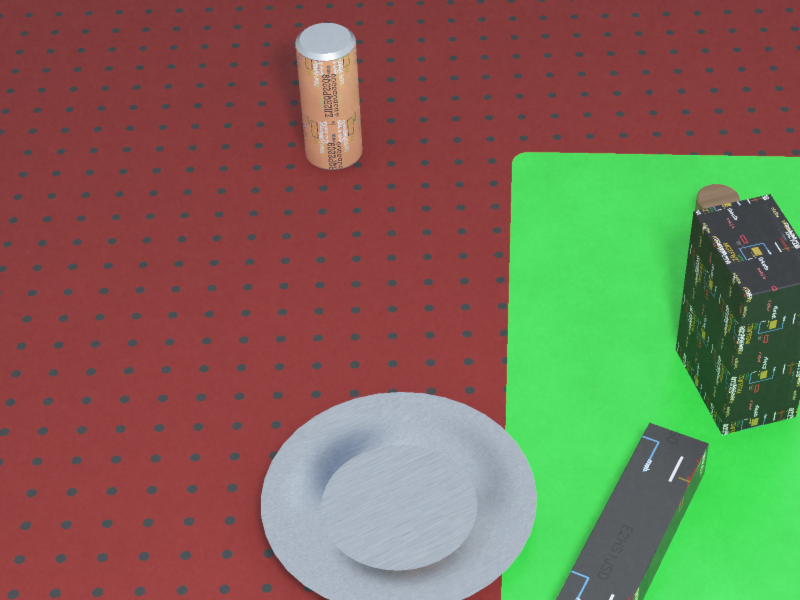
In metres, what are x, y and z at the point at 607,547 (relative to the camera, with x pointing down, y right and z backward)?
(0.177, 0.148, -1.197)

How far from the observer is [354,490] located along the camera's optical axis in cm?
128.3

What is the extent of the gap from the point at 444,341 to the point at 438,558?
8.74 inches

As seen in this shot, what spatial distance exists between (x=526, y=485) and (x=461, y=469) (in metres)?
0.056

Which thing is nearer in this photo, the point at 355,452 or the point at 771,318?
the point at 771,318

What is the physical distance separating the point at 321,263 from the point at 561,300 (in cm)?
21.2

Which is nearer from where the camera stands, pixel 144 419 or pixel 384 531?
pixel 384 531

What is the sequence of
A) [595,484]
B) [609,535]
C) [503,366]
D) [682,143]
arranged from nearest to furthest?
[609,535]
[595,484]
[503,366]
[682,143]

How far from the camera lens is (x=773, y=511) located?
1262mm

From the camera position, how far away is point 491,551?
1.229m

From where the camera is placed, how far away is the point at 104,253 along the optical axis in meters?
1.480

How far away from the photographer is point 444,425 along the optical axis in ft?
4.316

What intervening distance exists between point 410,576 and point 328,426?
15.3 cm

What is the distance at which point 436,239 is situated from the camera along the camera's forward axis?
147.9cm

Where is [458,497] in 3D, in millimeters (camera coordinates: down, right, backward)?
(150, 45, -1275)

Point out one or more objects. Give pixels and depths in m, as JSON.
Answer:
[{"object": "box", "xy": [742, 313], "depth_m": 1.214}, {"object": "plate", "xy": [398, 500], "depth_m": 1.275}]

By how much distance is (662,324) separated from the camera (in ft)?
4.590

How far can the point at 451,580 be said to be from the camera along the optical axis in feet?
3.980
